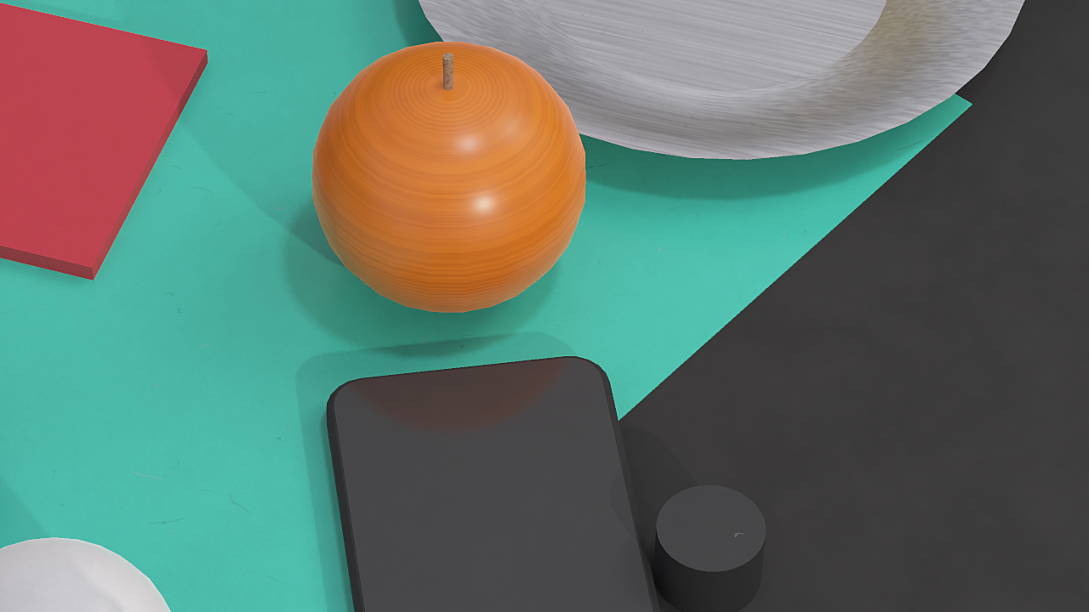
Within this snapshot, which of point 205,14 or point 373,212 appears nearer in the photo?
point 373,212

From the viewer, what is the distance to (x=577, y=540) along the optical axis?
32.72 inches

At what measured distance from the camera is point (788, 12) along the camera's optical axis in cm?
95.6

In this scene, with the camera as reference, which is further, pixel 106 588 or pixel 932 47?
pixel 932 47

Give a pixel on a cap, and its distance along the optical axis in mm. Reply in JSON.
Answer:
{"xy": [709, 550], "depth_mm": 818}

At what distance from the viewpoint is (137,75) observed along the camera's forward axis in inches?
36.82

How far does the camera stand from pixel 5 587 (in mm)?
760

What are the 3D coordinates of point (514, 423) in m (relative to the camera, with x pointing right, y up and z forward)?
(-0.007, -0.028, 0.854)

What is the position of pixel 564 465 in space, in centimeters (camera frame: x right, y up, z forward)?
(0.5, -3.8, 84.6)

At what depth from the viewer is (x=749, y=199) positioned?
916 mm

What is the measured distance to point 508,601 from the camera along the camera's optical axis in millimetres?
819

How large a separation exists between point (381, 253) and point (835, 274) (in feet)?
0.397

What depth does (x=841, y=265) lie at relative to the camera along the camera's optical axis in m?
0.901

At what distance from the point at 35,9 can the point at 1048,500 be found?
30.5 cm

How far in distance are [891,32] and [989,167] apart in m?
0.049

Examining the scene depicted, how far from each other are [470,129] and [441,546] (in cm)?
9.9

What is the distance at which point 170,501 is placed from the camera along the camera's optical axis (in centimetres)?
84.7

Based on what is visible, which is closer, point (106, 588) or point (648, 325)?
point (106, 588)
